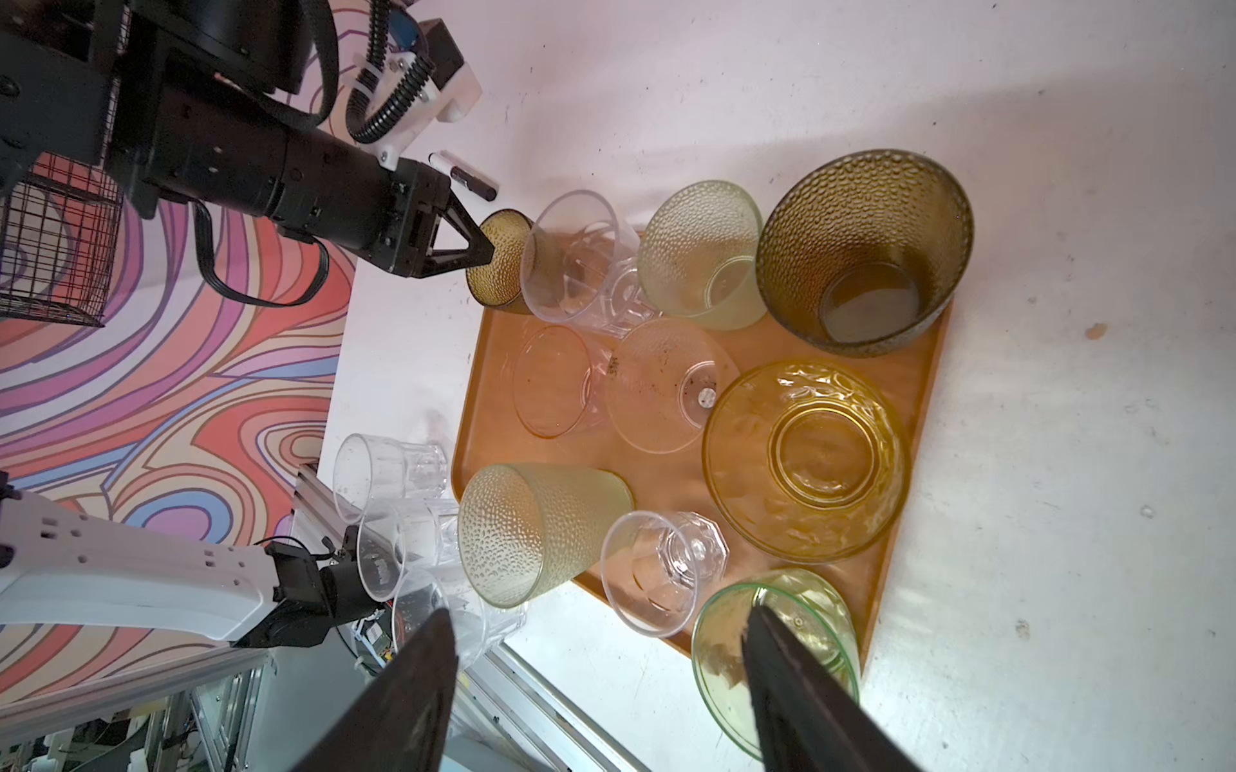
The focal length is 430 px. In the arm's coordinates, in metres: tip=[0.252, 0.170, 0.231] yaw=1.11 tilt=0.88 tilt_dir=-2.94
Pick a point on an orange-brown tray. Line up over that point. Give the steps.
Orange-brown tray: at (496, 441)
Where the gripper would land: (754, 548)
Gap right in the picture: about -0.277 m
Gap up in the picture: about 0.061 m
Picture right, in the arm's axes = (cos(yaw), sin(yaw)) = (cos(1.11), sin(1.11)) = (0.445, 0.896)
Picture up, in the arm's axes = (-sin(yaw), cos(yaw)) = (-0.896, 0.445)
Move = gap right * picture right + gap up * picture up = -0.277 * (0.445, 0.896) + 0.061 * (-0.896, 0.445) = (-0.178, -0.221) m
New position = tip + move = (0.252, 0.170) + (-0.178, -0.221) = (0.074, -0.051) m
Distance to move = sqrt((-0.178)^2 + (-0.221)^2) = 0.284 m
Lined up before the move (within 0.02 m)? 0.284 >= 0.02, so no
